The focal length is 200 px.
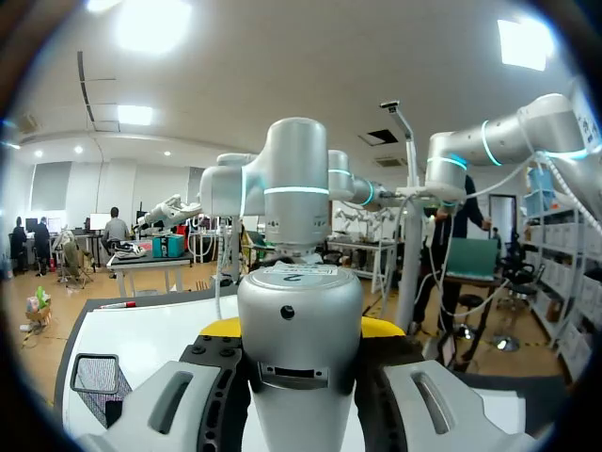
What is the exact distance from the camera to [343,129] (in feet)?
9.468

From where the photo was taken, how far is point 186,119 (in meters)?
2.354

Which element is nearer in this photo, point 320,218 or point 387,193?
point 320,218

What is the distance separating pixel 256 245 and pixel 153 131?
2.912 m

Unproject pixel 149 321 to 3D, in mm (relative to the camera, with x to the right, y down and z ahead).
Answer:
(-427, 240, 377)

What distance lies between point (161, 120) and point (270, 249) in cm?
277.4

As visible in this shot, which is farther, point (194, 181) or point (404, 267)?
point (194, 181)

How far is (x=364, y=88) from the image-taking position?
175.6 cm

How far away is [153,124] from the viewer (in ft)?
7.339

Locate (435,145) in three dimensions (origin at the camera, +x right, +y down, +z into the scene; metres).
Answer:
(0.353, -0.240, 0.422)

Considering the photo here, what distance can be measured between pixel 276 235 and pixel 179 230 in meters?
4.603

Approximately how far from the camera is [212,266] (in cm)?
410.0

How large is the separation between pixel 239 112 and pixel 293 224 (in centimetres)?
291.8

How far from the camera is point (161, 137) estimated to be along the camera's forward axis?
2667 mm

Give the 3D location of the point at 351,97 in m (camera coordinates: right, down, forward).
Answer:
(0.553, -1.656, 1.973)

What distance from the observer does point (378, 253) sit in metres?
2.909

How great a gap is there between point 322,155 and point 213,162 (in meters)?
4.850

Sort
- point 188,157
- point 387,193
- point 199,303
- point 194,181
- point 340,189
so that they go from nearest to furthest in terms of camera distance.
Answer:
point 199,303
point 340,189
point 387,193
point 188,157
point 194,181

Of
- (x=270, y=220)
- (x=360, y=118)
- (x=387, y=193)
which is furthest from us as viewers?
(x=360, y=118)

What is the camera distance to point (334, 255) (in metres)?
3.645

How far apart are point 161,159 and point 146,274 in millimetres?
2627

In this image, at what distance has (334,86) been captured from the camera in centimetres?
179.0

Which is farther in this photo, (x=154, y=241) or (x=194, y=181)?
(x=194, y=181)
